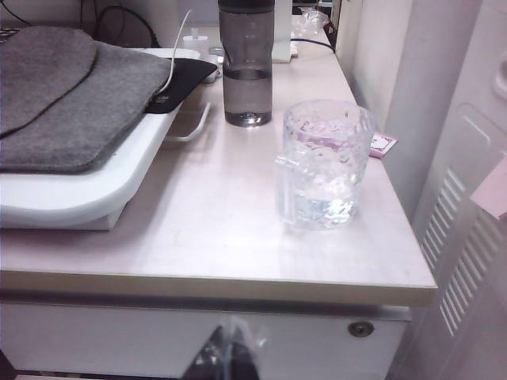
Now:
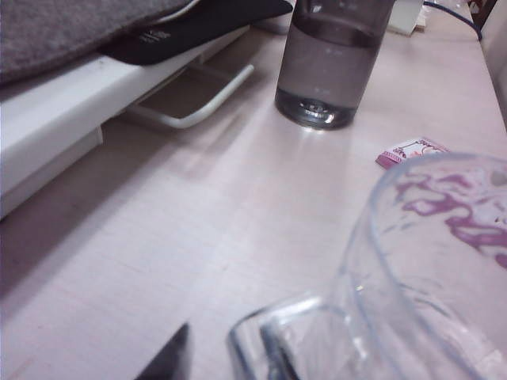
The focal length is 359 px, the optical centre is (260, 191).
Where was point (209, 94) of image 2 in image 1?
[188, 125]
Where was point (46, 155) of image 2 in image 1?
[153, 154]
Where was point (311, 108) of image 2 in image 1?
[248, 116]
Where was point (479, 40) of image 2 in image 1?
[334, 53]
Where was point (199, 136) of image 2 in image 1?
[195, 145]
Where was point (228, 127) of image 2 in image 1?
[207, 138]
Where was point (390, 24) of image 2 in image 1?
[275, 59]
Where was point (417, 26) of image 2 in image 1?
[292, 55]
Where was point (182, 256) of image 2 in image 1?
[217, 189]
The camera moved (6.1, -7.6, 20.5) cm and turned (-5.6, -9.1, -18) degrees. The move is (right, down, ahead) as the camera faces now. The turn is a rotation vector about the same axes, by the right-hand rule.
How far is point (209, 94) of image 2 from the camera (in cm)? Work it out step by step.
Match in image 1: (188, 125)
Lens distortion: small
With the camera's turn undone = (188, 125) rotated by (5.6, 9.1, 18) degrees = (274, 79)
Parallax in x = 274 − 209 = 65 px
Pixels from centre = 274 − 260 = 14 px
Depth = (focal length × move right − pixels from centre × move ahead) ÷ parallax = (359 × 6.1 − 14 × 20.5) ÷ 65 = (2189.9 − 287) ÷ 65 = 1902.9 ÷ 65 = 29.3 cm
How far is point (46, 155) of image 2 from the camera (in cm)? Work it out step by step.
Match in image 1: (153, 154)
Lens distortion: small
With the camera's turn undone = (153, 154) rotated by (5.6, 9.1, 18) degrees = (232, 98)
Parallax in x = 232 − 46 = 186 px
Pixels from centre = 232 − 260 = -28 px
Depth = (focal length × move right − pixels from centre × move ahead) ÷ parallax = (359 × 6.1 − (-28) × 20.5) ÷ 186 = (2189.9 − (-574)) ÷ 186 = 2763.9 ÷ 186 = 14.9 cm
